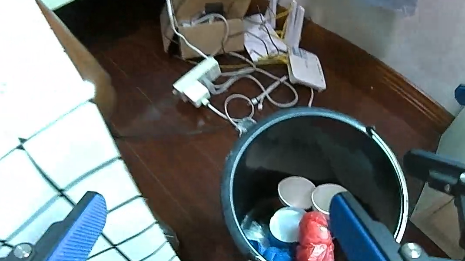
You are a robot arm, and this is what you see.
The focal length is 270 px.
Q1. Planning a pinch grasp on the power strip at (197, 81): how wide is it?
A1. 9.2 cm

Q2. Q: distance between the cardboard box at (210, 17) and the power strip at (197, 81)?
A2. 21.8 cm

